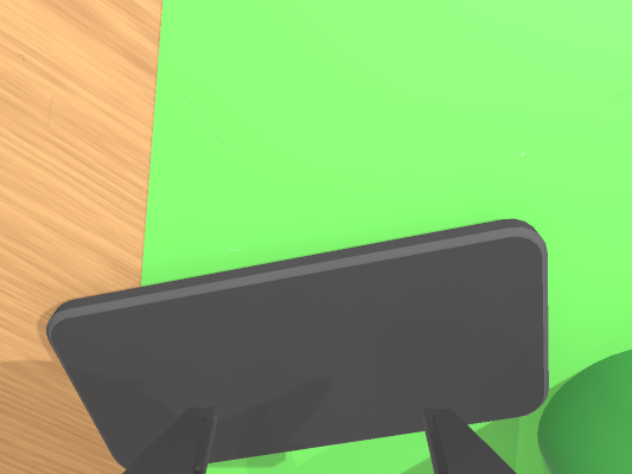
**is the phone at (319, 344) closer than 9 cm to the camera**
no

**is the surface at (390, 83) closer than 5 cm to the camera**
no

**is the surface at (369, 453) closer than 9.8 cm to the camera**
no

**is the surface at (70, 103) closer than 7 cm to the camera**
no

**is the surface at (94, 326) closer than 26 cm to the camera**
yes

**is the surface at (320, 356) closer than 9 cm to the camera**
no

